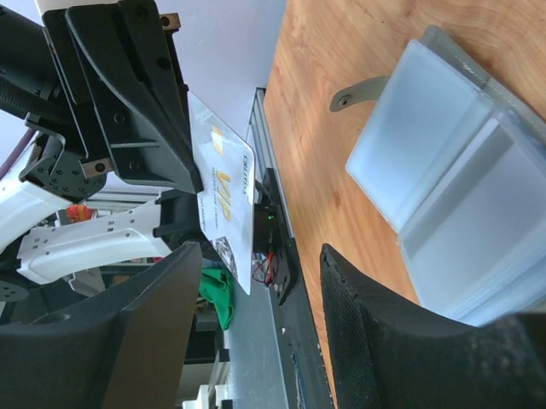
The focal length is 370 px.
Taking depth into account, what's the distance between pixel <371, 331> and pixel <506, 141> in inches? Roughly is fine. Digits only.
5
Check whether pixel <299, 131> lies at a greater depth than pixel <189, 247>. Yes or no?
Yes.
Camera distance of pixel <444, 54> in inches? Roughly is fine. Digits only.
8
